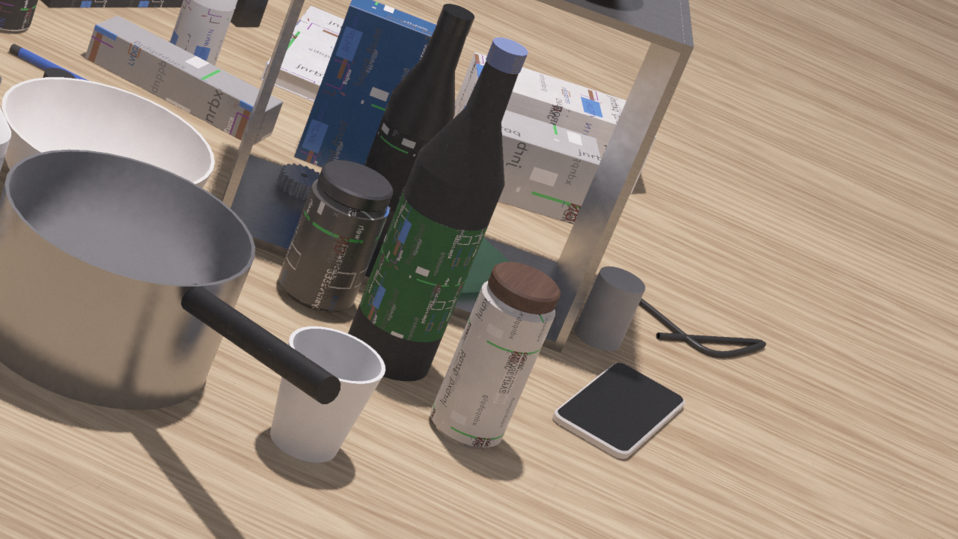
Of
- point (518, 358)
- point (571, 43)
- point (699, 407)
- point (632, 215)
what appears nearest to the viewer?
point (518, 358)

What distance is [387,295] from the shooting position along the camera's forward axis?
208.4 cm

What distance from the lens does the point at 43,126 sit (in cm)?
220.5

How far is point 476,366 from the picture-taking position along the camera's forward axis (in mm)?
2022

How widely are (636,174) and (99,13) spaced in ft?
2.184

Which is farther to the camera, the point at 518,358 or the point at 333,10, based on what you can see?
the point at 333,10

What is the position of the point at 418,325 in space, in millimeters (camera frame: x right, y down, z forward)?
(-50, 46, 2089)

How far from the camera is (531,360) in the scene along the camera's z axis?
2.028m

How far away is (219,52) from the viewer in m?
2.525

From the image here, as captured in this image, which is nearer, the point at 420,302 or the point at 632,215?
the point at 420,302

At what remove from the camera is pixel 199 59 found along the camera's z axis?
2.451 metres

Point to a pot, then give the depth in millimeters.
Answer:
[117, 316], 1873 millimeters

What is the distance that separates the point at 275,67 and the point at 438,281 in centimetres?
24.7

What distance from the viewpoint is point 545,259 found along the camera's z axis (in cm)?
240.9

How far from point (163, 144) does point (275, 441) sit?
1.272 feet

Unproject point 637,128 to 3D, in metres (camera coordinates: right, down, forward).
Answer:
(0.140, -0.125, 2.224)

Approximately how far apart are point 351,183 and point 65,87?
0.924ft

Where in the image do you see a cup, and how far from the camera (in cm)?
(334, 421), 192.8 cm

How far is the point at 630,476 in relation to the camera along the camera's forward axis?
211.3cm
